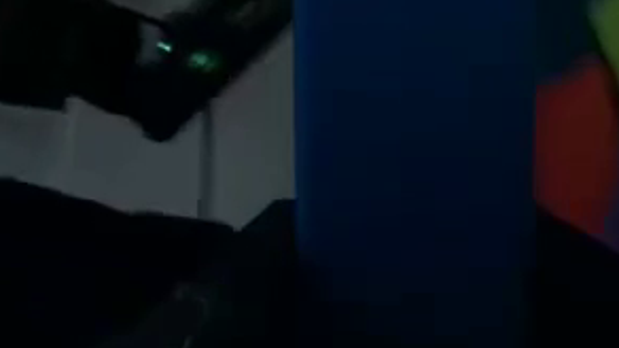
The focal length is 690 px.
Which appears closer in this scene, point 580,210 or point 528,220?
point 528,220

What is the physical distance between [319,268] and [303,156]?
1.4 cm

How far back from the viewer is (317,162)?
0.09 meters

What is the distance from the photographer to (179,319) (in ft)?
0.23

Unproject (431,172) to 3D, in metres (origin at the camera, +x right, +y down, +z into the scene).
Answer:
(0.015, 0.000, 0.086)

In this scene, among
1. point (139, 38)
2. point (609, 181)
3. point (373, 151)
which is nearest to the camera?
point (373, 151)

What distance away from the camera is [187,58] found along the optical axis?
460 mm

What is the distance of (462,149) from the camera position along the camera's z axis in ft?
0.28

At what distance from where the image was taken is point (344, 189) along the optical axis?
0.284 ft

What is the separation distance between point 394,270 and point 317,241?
0.41 inches

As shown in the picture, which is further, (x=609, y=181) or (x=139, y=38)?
(x=139, y=38)

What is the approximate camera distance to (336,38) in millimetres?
84

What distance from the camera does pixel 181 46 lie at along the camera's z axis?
18.28 inches

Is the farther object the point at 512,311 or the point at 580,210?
the point at 580,210

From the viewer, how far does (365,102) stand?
85mm

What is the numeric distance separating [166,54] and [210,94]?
43mm

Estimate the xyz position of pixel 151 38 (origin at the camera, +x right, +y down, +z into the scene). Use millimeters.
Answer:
(-106, -91, 463)

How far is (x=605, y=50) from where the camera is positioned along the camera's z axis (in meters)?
0.19

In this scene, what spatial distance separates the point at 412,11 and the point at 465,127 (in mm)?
16

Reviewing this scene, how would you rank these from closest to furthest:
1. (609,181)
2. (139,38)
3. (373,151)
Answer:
(373,151) → (609,181) → (139,38)

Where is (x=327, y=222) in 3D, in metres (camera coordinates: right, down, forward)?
(0.002, 0.006, 0.087)

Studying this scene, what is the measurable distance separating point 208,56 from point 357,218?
1.244 feet
